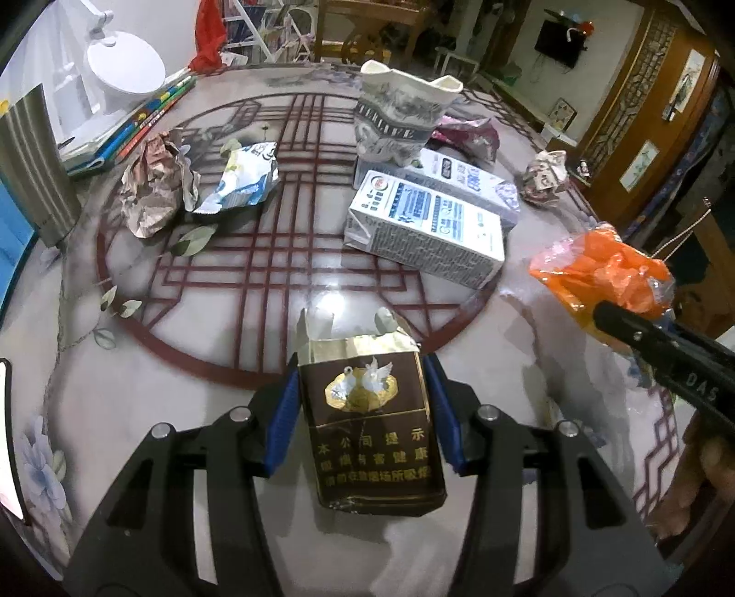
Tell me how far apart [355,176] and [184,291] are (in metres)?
0.17

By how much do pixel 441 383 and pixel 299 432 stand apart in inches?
3.43

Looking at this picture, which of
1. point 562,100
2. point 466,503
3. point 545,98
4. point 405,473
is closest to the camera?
point 405,473

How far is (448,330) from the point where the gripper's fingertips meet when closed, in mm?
78

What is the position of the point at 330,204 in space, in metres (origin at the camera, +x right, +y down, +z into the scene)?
(-0.029, -0.071, 0.229)

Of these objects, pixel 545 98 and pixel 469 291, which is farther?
pixel 545 98

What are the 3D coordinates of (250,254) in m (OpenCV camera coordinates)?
(-0.083, -0.025, 0.191)

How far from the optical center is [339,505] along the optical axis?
8.1 cm

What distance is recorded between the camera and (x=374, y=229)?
0.18 meters

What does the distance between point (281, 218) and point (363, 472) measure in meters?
0.19

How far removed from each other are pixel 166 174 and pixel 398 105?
0.17 meters

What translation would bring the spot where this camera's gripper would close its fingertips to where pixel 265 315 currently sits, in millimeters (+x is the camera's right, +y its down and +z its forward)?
(-62, -18, 38)

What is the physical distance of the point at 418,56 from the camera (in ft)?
11.89

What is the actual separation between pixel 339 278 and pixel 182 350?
11.5 cm

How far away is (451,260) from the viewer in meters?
0.19

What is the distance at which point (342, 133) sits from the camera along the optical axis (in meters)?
0.30

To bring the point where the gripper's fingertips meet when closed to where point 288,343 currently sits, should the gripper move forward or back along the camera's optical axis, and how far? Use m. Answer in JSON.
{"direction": "forward", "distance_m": 0.031}

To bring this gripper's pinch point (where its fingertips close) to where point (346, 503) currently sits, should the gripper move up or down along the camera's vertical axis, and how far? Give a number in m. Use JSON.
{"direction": "down", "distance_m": 0.044}

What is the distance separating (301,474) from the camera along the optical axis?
12.3cm

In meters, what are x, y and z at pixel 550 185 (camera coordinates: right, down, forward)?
(0.212, -0.118, 0.258)

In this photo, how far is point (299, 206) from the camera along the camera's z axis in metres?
0.22

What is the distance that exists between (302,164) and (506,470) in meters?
0.28

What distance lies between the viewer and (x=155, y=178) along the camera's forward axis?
15.5cm

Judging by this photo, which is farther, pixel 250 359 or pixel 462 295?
pixel 462 295

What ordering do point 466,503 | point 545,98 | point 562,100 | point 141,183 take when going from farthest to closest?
point 545,98, point 562,100, point 141,183, point 466,503

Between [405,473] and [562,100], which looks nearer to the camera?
[405,473]

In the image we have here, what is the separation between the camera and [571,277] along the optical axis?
0.15 meters
